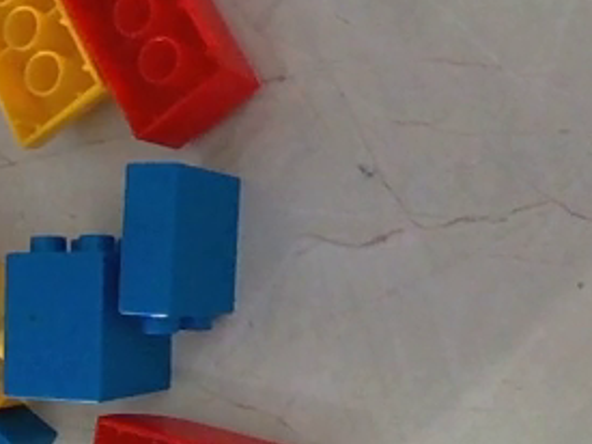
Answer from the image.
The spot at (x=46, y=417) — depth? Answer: Approximately 26.5 cm.
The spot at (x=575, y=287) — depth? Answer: Approximately 20.0 cm.
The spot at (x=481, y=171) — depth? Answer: Approximately 21.3 cm.
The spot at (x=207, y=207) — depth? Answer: Approximately 22.8 cm.
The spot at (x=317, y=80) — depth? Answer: Approximately 23.5 cm.
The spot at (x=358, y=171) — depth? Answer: Approximately 22.8 cm.
